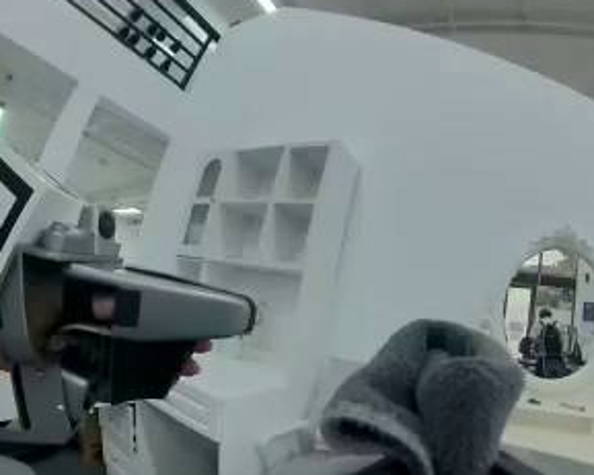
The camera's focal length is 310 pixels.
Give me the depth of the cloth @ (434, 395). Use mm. 73 mm
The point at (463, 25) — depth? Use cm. 403.0 cm
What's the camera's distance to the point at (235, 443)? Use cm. 106.8 cm
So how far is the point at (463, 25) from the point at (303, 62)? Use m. 3.446 m
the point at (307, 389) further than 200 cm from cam No
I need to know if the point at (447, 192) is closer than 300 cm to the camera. Yes
